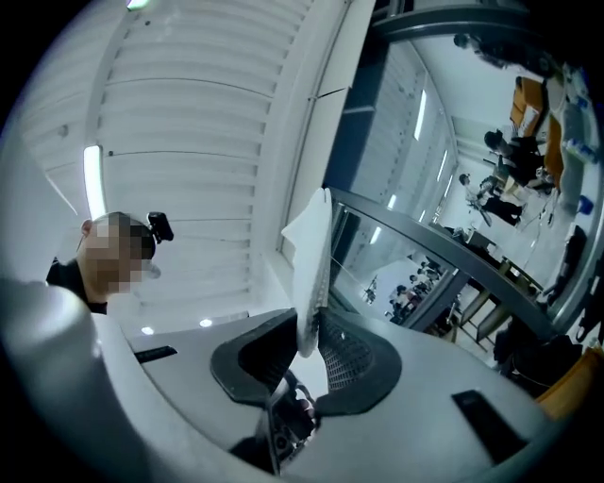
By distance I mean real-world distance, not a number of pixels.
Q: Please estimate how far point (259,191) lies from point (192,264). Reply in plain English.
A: It comes to 1.32m.
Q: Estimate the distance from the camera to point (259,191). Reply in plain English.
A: 1.54m.
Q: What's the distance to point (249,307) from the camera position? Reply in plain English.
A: Somewhere near 2.12m.
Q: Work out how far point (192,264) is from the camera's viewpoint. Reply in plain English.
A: 1.61m from the camera.
